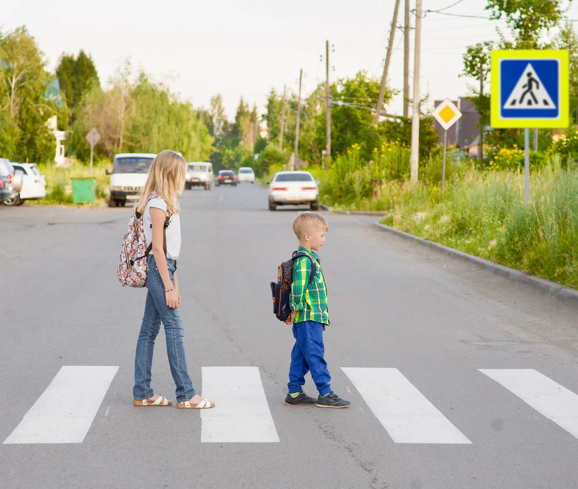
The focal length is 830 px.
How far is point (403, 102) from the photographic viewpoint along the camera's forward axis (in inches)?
1174

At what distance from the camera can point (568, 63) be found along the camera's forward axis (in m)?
11.3

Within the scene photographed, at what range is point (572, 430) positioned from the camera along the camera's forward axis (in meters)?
4.97

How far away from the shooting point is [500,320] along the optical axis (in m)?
8.90

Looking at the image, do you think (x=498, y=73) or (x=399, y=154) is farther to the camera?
(x=399, y=154)

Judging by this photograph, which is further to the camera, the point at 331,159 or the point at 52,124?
the point at 52,124

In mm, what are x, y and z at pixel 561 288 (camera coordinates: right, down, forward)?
(3330, 532, 10125)

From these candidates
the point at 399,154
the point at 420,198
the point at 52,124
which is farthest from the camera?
the point at 52,124

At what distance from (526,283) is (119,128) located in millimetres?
43057

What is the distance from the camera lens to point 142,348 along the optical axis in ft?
17.8

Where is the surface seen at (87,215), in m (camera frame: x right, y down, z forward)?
(-6.28, -0.90, 25.88)

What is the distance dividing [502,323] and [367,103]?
4509 centimetres

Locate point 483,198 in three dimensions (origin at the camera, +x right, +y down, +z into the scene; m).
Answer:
(3.99, -0.94, 17.03)

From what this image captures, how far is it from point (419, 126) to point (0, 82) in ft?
65.5

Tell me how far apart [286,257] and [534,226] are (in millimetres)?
4340

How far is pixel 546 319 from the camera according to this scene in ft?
29.4

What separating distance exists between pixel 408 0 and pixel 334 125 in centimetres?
2566

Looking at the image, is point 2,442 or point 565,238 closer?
point 2,442

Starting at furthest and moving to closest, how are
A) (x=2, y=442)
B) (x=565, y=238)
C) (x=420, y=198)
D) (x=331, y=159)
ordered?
(x=331, y=159), (x=420, y=198), (x=565, y=238), (x=2, y=442)

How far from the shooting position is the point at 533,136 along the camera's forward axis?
101 ft

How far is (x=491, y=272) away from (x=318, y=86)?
5939 centimetres

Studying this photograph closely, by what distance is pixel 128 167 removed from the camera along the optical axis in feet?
104

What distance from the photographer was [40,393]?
5.64m
